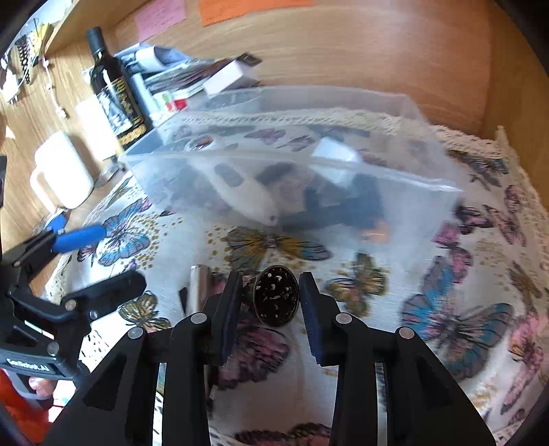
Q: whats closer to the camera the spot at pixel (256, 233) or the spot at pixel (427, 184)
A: the spot at pixel (427, 184)
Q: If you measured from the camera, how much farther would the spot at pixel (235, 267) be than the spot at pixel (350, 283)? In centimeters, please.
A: 2.1 cm
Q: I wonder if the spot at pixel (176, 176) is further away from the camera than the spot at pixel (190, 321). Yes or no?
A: yes
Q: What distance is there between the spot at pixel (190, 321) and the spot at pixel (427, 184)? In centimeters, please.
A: 11.8 cm
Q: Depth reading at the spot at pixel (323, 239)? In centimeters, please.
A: 14.8 cm
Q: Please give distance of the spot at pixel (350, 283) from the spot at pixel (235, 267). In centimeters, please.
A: 8.0 cm
